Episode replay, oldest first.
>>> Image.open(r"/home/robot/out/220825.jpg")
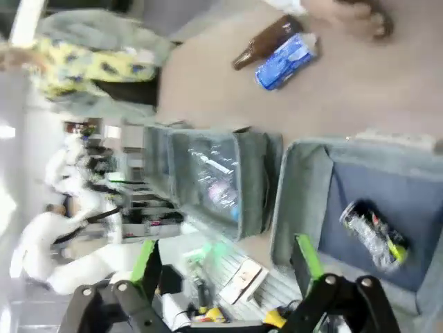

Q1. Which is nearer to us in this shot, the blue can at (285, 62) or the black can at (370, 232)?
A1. Closer: the black can

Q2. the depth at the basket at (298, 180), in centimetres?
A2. I'd say 39.3 cm.

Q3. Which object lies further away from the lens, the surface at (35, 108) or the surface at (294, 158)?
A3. The surface at (35, 108) is farther.

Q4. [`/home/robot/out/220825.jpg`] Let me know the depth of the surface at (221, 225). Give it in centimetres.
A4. Somewhere near 56.1 cm.

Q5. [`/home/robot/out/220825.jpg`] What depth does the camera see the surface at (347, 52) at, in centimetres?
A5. I'd estimate 34.2 cm.

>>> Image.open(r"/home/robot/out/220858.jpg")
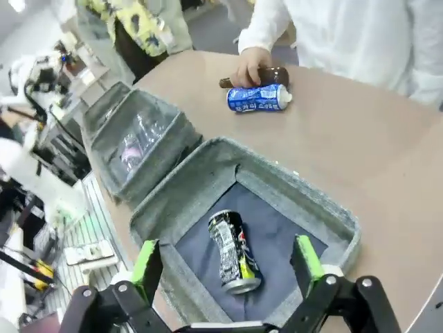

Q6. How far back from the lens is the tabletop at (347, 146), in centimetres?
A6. I'd say 38.6 cm.

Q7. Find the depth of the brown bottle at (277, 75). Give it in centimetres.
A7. Maybe 51.0 cm.

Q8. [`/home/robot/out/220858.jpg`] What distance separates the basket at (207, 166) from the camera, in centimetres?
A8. Maybe 43.9 cm.

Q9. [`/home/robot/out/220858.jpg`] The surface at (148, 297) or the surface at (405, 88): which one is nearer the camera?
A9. The surface at (148, 297), it seems.

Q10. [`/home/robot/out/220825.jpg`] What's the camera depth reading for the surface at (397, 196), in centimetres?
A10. Around 28.5 cm.

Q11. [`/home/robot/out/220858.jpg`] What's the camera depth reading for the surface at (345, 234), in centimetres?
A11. About 27.3 cm from the camera.

